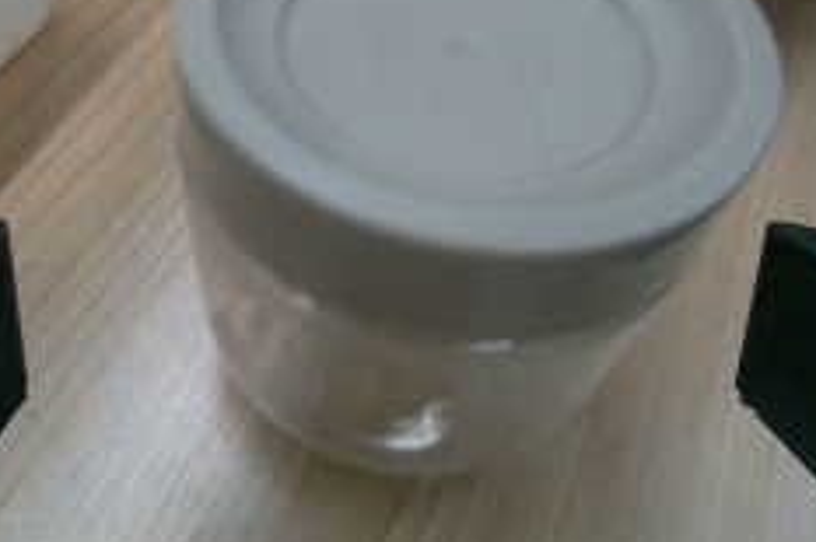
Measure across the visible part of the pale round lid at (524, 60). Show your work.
Actual size ≈ 7.6 cm
Endpoints: (176, 31), (779, 82)
Apparent size = √((779 - 176)² + (82 - 31)²) = 605 px
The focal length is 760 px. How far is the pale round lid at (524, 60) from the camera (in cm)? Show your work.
Depth = focal length × actual size / apparent size = 760 × 7.6 / 605 = 9.5 cm
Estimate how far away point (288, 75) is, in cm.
9.9
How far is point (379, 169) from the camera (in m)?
0.091
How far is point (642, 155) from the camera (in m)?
0.092
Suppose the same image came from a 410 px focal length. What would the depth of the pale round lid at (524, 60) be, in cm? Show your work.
Depth = focal length × actual size / apparent size = 410 × 7.6 / 605 = 5.2 cm
